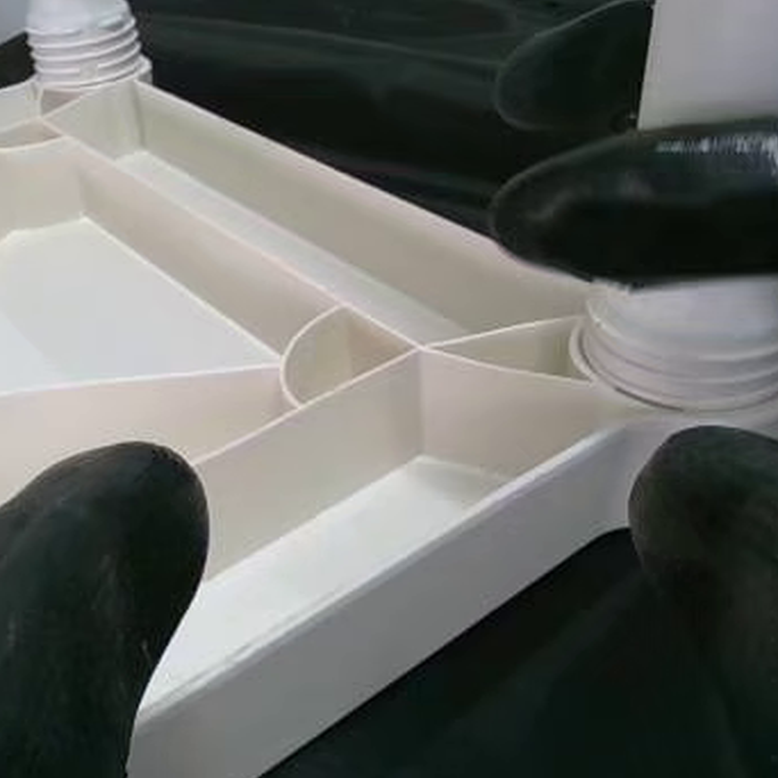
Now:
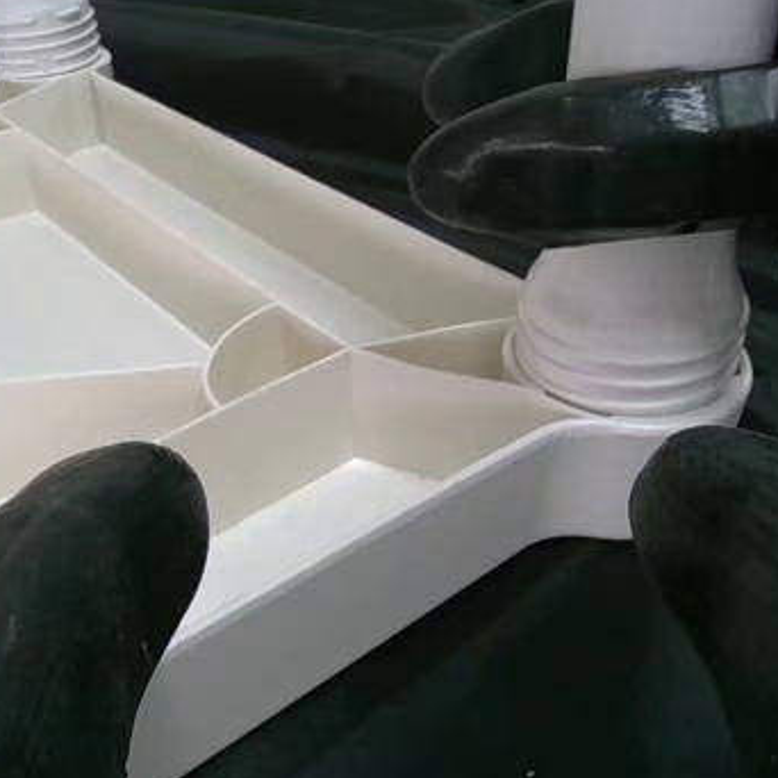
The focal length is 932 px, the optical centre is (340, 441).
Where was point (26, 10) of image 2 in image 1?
[70, 20]
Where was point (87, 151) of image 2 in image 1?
[130, 157]
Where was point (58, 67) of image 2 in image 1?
[100, 75]
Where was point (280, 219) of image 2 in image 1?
[330, 221]
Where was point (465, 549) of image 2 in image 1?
[539, 542]
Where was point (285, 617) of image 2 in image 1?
[375, 609]
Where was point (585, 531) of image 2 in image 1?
hidden
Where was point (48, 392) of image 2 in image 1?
[127, 394]
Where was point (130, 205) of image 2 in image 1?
[186, 210]
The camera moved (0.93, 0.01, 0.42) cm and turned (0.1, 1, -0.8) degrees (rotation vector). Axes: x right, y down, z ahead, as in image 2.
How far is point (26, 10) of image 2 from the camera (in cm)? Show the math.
Match in image 1: (70, 20)
Lens distortion: too large to triangulate
Estimated depth ≈ 29.2 cm
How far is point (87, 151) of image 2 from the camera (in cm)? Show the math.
Match in image 1: (130, 157)
Lens distortion: small
Corrected for the turn = (130, 157) rotated by (-0.1, -1, 0.8) degrees = (117, 155)
Disparity in x = 117 - 87 = 30 px
Pixels from centre = 117 - 340 = -223 px
Depth = (focal length × move right - pixels from centre × move ahead) / disparity = (932 × 0.93 - (-223) × 0.42) / 30 = (866.76 - (-93.66)) / 30 = 960.42 / 30 = 32.0 cm
